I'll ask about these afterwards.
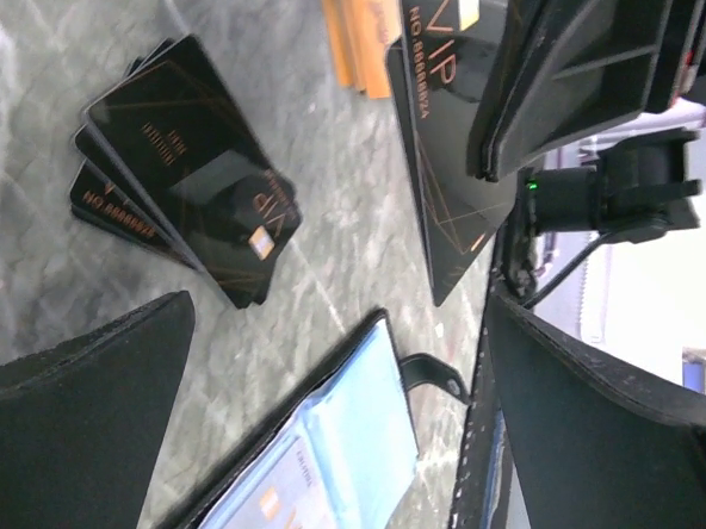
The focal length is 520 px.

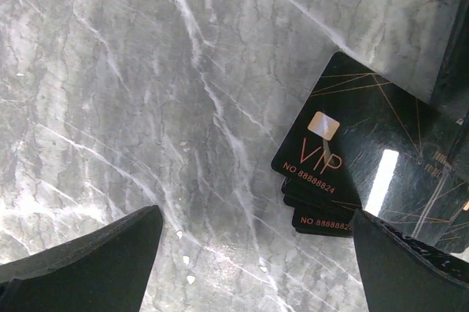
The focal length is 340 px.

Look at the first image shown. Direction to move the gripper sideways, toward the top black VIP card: left.
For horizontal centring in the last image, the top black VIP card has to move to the left.
